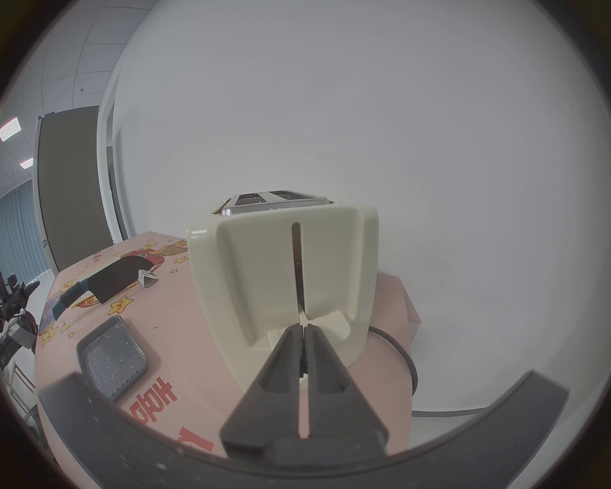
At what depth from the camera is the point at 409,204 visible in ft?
0.807

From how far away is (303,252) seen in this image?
0.293 feet

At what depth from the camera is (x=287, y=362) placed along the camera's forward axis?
0.060m

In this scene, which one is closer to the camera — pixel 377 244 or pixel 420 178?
pixel 377 244

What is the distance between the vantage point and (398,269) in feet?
0.954

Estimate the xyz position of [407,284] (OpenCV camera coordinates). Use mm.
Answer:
(203, 82, 292)

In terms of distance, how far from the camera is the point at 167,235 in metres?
0.592

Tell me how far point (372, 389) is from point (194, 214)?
57.8cm

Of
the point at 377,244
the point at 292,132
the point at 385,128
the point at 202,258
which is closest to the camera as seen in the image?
the point at 202,258

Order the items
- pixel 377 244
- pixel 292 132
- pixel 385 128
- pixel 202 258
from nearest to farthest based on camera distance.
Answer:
pixel 202 258 → pixel 377 244 → pixel 385 128 → pixel 292 132

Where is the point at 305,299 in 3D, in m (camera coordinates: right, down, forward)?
(0.000, 0.035, 0.099)

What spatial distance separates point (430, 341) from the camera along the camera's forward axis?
30.4 centimetres

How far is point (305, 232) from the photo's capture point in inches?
3.37

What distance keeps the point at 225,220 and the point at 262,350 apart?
8.4cm

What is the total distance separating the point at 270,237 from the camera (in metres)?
0.080

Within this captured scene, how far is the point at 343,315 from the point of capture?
11.2 cm

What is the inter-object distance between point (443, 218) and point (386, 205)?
103 mm

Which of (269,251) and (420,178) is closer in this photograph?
(269,251)

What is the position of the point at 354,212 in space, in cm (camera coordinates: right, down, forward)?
(2.8, -1.7, 9.1)

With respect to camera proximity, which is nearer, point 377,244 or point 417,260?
point 377,244

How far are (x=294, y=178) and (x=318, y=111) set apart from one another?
0.421 ft

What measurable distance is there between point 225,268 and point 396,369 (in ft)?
0.616
